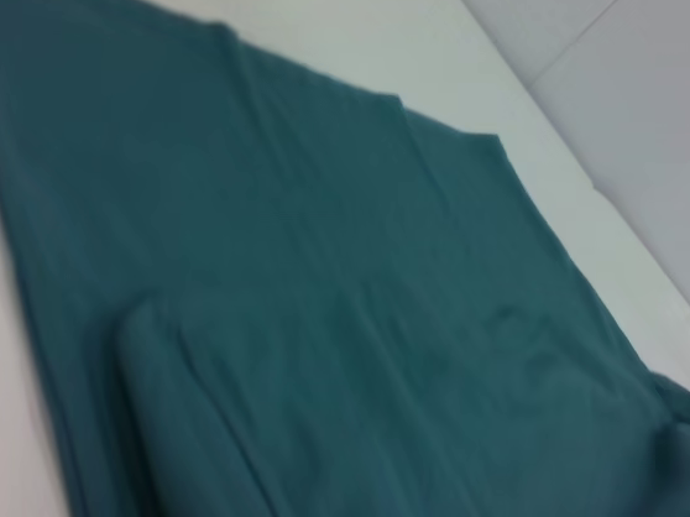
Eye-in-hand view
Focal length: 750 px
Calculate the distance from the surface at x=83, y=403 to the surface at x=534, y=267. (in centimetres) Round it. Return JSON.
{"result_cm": 43}
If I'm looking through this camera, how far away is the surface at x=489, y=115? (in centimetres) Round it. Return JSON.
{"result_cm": 84}
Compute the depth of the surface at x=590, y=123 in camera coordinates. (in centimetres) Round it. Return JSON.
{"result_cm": 101}
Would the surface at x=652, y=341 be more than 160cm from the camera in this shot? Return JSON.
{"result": false}
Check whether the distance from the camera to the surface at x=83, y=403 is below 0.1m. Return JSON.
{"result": false}
